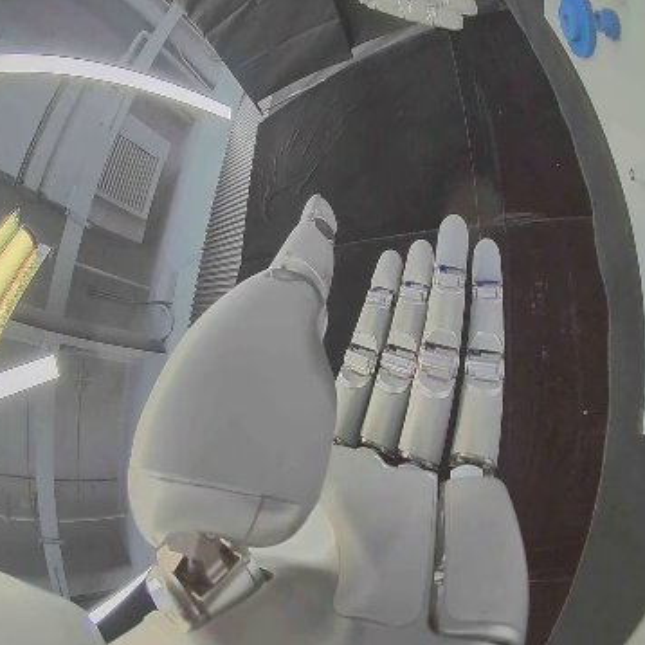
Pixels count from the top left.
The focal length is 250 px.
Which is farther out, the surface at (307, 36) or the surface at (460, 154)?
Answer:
surface at (307, 36)
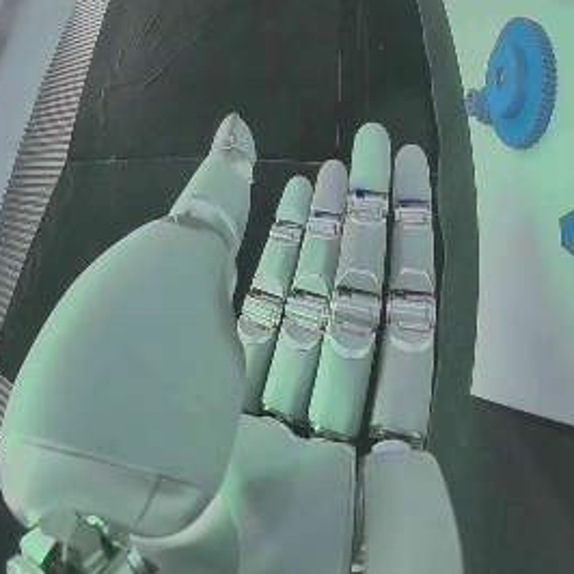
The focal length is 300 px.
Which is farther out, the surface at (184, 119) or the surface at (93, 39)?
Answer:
surface at (93, 39)
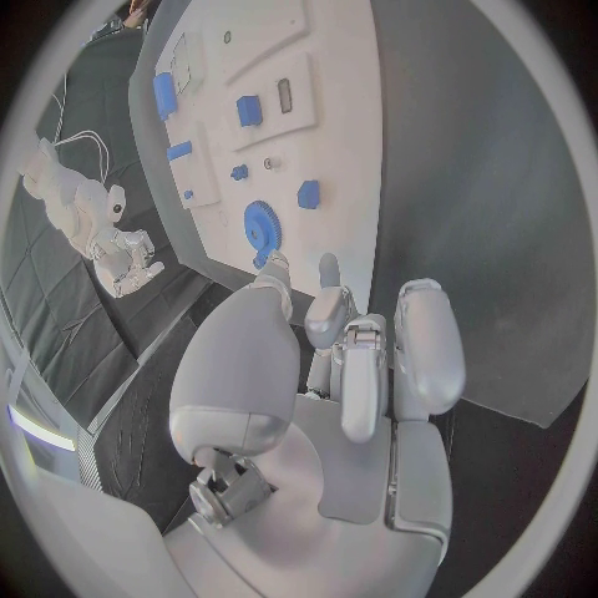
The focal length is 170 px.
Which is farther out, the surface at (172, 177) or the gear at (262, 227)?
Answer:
surface at (172, 177)
